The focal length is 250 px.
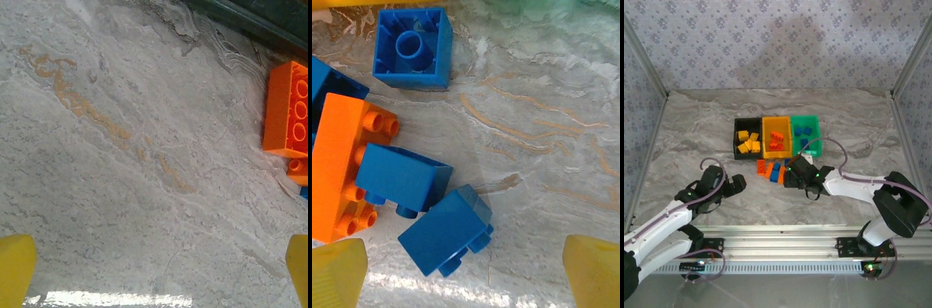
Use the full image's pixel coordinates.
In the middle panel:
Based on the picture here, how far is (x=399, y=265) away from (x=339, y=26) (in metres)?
0.141

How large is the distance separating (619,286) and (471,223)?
0.049 m

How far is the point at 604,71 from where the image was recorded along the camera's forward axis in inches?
4.63

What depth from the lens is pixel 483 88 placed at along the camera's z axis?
128mm

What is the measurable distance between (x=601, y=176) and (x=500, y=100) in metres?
0.059

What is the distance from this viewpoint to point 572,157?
11.8cm

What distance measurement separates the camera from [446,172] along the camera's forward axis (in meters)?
0.118

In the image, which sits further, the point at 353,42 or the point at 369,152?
the point at 353,42

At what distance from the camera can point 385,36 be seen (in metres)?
0.118

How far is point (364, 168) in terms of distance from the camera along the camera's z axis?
0.103m

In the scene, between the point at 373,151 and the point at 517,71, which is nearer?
the point at 373,151

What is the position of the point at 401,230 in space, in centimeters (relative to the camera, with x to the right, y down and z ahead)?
(-3.4, 4.0, 13.2)

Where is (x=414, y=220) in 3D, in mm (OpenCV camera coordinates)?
(-27, 35, 130)

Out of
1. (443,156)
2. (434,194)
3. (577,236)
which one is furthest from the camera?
(443,156)

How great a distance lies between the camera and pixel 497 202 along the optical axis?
0.124 m

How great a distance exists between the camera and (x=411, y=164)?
0.099 metres

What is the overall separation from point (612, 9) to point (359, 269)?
156 mm
